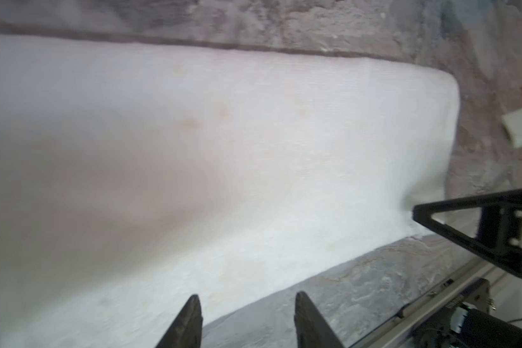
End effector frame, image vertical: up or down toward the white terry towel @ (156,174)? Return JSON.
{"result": "up"}

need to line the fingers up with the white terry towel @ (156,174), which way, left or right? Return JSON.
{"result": "left"}

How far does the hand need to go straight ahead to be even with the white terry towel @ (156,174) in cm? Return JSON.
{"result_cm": 6.8}

